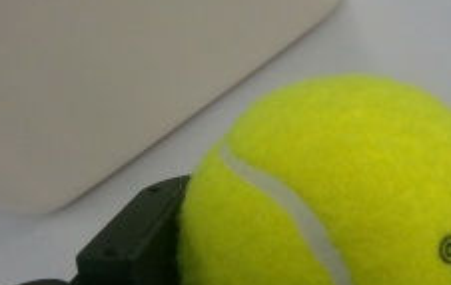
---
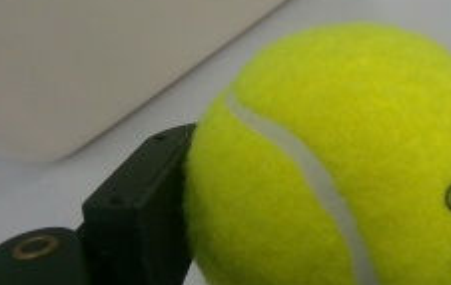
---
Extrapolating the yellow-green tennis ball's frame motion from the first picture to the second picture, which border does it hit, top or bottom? Top.
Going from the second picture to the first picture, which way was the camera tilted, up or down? Up.
